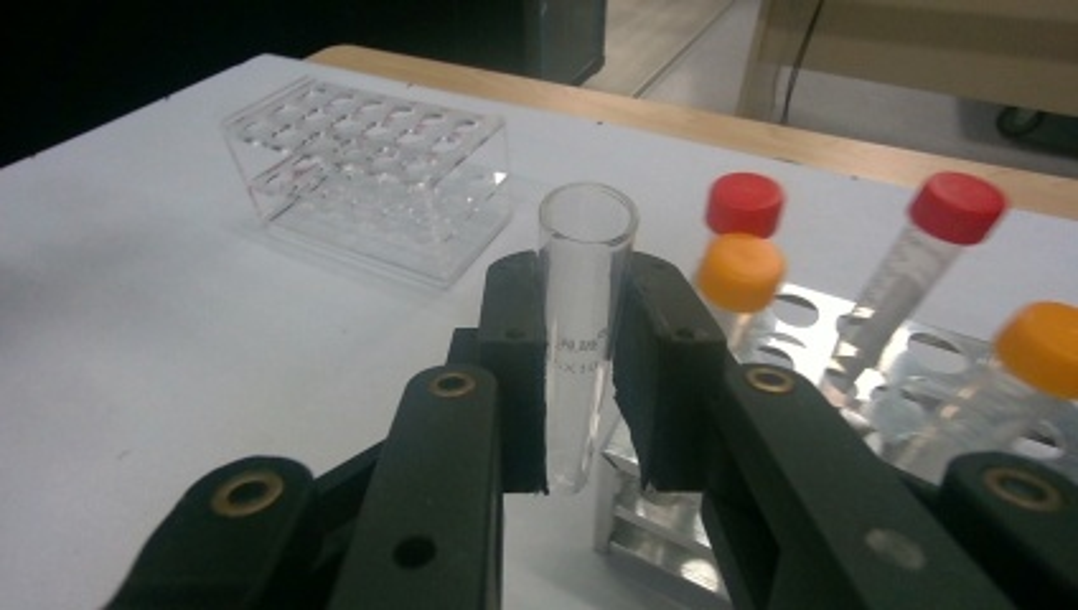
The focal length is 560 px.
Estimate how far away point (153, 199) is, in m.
0.404
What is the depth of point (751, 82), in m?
1.490
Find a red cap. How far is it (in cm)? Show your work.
Position in the image: (957, 209)
Edge pixels: (937, 238), (976, 179)
Size in the image = √((976 - 937)² + (238 - 179)²) = 71 px
Actual size ≈ 2.0 cm
Depth = focal length × actual size / size in the image = 560 × 2.0 / 71 = 15.8 cm
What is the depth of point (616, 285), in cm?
8.9
